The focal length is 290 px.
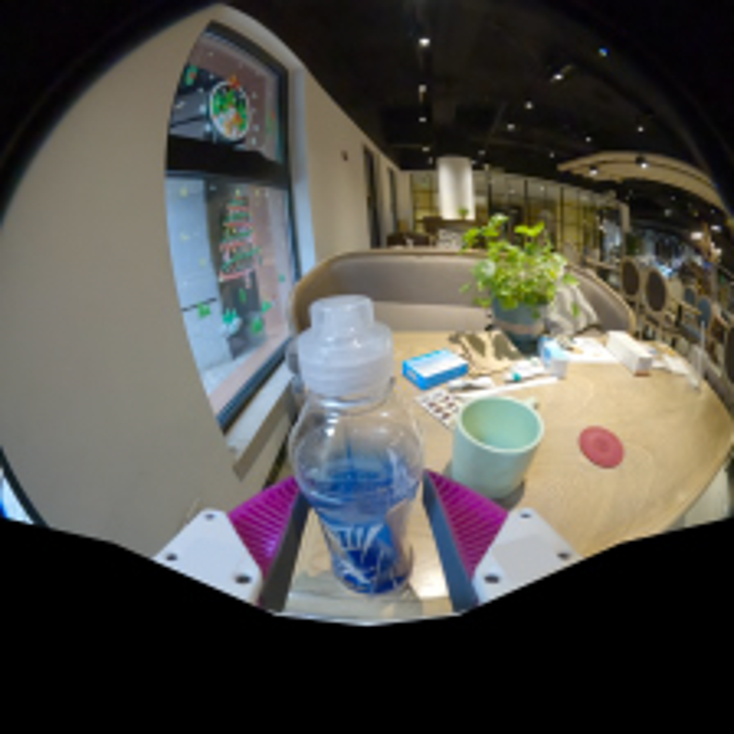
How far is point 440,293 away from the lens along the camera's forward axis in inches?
61.26

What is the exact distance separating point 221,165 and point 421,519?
1330mm

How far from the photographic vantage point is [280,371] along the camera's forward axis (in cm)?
149.4

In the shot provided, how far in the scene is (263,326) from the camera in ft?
4.731

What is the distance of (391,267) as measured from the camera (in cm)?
154.4

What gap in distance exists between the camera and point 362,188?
119.14 inches

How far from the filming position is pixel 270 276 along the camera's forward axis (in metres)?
1.468

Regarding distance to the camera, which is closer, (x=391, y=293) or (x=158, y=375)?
(x=158, y=375)

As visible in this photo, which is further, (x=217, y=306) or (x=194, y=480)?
(x=217, y=306)

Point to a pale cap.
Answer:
[345,355]

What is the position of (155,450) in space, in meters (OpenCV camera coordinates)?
(-0.511, 0.204, 0.518)

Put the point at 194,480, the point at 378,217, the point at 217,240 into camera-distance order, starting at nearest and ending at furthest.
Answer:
the point at 194,480 → the point at 217,240 → the point at 378,217

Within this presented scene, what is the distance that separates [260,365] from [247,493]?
2.246 ft

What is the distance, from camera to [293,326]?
125.4cm

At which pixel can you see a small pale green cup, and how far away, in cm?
(499, 440), 32.5 cm

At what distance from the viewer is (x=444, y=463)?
0.335 m

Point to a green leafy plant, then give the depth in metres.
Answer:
[516,260], 0.506 metres

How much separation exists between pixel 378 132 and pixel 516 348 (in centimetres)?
479.1

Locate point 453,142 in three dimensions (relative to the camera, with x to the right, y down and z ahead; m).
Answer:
(1.617, -4.242, 3.996)

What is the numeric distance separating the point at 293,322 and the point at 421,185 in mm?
5610

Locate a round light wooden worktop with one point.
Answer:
(624, 493)
